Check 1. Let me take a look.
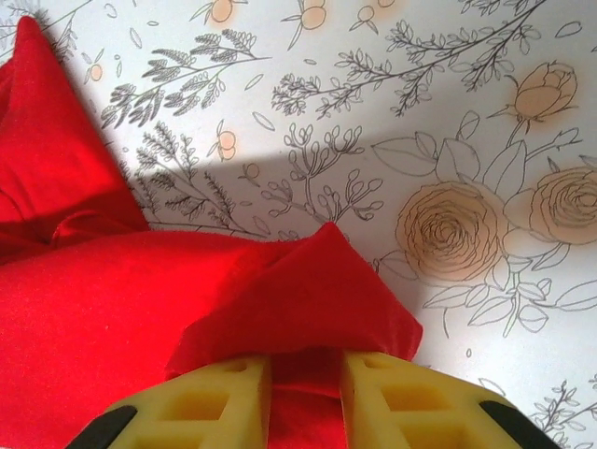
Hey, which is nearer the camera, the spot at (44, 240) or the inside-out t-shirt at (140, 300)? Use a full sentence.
Looking at the spot at (44, 240) and the inside-out t-shirt at (140, 300), the camera sits closer to the inside-out t-shirt at (140, 300).
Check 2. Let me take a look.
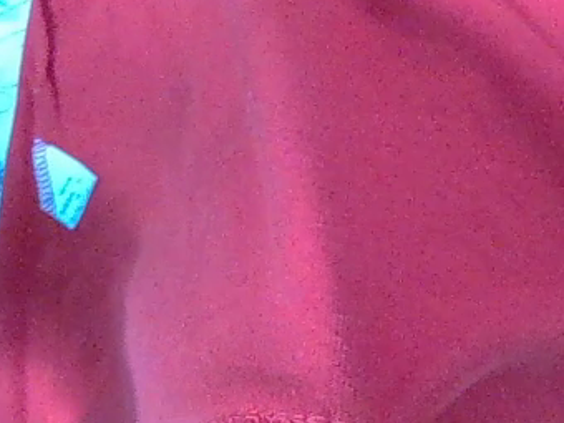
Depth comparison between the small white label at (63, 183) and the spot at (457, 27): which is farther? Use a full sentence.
Of the small white label at (63, 183) and the spot at (457, 27), the one farther from the camera is the small white label at (63, 183).
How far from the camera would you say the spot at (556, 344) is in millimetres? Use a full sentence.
The camera is separated from the spot at (556, 344) by 199 millimeters.
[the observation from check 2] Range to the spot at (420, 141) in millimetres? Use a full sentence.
From the look of it, the spot at (420, 141) is 225 millimeters from the camera.
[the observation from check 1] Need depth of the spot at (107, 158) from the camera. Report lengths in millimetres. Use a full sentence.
The range from the camera to the spot at (107, 158) is 206 millimeters.
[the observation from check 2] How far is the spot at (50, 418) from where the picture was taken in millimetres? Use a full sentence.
Relative to the camera, the spot at (50, 418) sits at a depth of 265 millimeters.
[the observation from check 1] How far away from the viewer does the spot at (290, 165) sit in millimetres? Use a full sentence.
The estimated depth of the spot at (290, 165) from the camera is 163 millimeters.
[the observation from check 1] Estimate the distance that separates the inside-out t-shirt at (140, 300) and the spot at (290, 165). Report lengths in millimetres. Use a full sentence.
As the crow flies, the inside-out t-shirt at (140, 300) to the spot at (290, 165) is 85 millimeters.
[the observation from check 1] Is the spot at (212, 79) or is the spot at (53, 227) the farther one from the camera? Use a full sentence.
When the spot at (212, 79) and the spot at (53, 227) are compared by camera distance, the farther is the spot at (53, 227).
